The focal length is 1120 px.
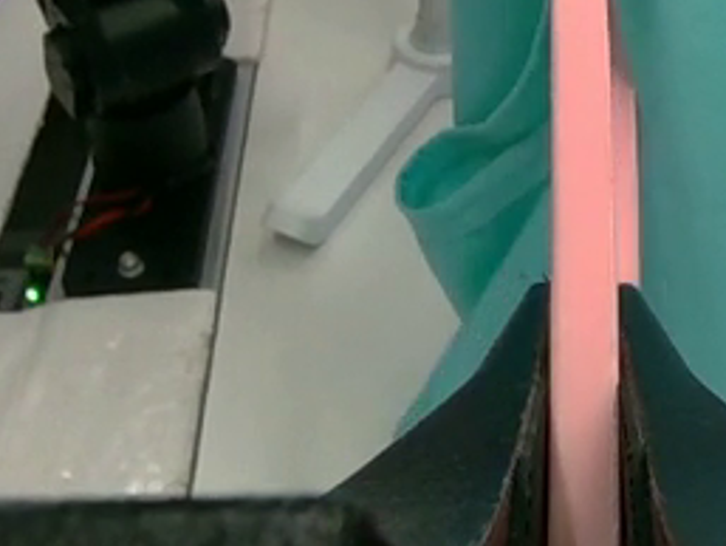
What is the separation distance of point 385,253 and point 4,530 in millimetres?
611

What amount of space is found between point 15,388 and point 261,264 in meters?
0.136

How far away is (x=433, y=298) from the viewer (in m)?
0.621

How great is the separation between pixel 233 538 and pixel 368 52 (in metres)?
0.753

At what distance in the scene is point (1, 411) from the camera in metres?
0.596

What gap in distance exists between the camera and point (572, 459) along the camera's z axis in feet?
0.354

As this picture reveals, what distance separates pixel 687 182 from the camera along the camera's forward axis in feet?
0.682

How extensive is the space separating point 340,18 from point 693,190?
62.2 centimetres

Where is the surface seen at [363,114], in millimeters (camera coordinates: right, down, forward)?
(1, -98, 699)

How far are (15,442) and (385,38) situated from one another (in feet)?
1.182

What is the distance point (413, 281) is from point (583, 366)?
1.699ft

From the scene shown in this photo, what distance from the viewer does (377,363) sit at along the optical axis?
0.597m

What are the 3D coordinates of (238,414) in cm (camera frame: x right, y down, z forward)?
(-5.8, 6.8, 58.4)

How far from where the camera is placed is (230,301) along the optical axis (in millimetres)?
633

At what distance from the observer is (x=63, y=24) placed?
58.9cm

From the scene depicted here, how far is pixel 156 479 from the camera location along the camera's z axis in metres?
0.563

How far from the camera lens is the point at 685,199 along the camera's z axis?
20.9cm

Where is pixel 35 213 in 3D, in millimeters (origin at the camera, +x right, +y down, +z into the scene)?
(-183, -36, 687)
